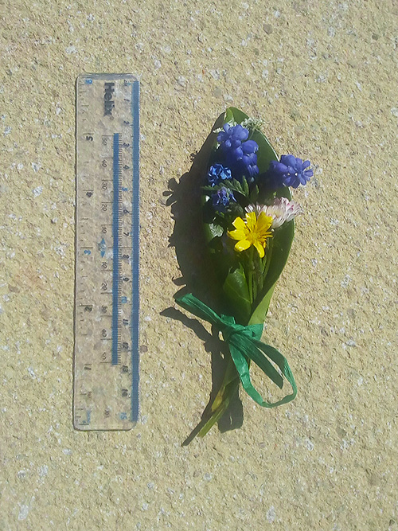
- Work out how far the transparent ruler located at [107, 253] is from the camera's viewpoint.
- 33.9 centimeters or so.
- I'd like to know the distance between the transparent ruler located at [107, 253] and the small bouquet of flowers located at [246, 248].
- roughly 6.3 centimeters
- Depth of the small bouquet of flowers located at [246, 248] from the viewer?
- Looks like 32.7 centimeters.
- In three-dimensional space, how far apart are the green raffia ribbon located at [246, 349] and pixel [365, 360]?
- Roughly 5.9 centimeters.
